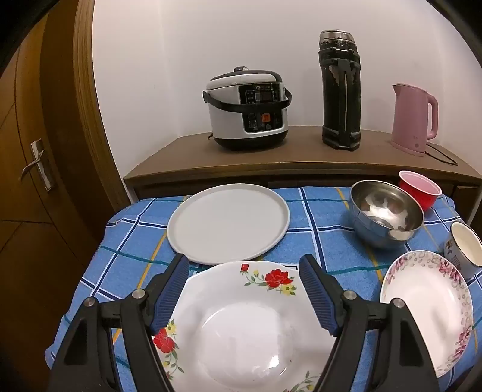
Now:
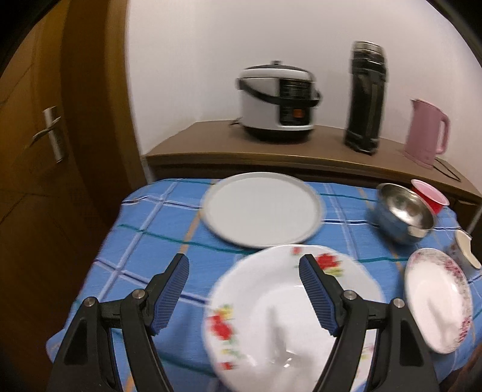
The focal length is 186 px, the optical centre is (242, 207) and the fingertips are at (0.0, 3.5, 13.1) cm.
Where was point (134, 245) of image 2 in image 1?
[110, 265]
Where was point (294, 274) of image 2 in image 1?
[245, 292]
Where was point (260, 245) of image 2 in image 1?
[215, 262]
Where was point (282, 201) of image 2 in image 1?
[247, 212]
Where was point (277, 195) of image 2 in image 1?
[243, 207]
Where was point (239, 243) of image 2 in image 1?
[196, 260]
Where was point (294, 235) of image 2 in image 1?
[256, 248]
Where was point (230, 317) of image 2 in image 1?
[171, 332]
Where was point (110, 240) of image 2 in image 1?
[93, 260]
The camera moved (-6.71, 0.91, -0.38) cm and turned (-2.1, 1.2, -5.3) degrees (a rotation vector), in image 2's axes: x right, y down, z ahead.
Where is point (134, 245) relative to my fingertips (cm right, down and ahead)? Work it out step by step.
In image 1: (110, 265)
Lens distortion: too large to triangulate
Depth by eye ≈ 24.0 cm
Right of the camera ≈ -16.3 cm
Down from the camera ≈ 5.7 cm
Offset = (right, down, depth) - fingertips = (-16.3, 5.7, 24.0) - (0.0, 3.5, 13.1) = (-16.3, 2.2, 10.9) cm
If I closed now, would that point be between the fingertips? no
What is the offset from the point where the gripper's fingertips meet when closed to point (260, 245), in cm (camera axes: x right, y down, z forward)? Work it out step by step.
In image 1: (215, 262)
Lens distortion: small
Corrected for the turn = (215, 262) rotated by (2.1, -1.2, 5.3) degrees = (207, 252)
Shift in x = 207 - 260 = -53 px
Pixels from centre = 207 - 242 = -35 px
Depth = (focal length × move right - pixels from centre × move ahead) / shift = (186 × (-6.71) - (-35) × (-0.38)) / (-53) = (-1248.06 - 13.3) / (-53) = -1261.36 / (-53) = 23.8 cm
Right of the camera = (x - centre x) × depth / focal length = (260 - 242) × 23.8 / 186 = 2.3 cm
Down from the camera = (y - centre y) × depth / focal length = (245 - 207) × 23.8 / 186 = 4.9 cm
Offset = (right, down, depth) - fingertips = (2.3, 4.9, 23.8) - (0.0, 3.5, 13.1) = (2.3, 1.4, 10.7) cm
If I closed now, would that point be between the fingertips? no
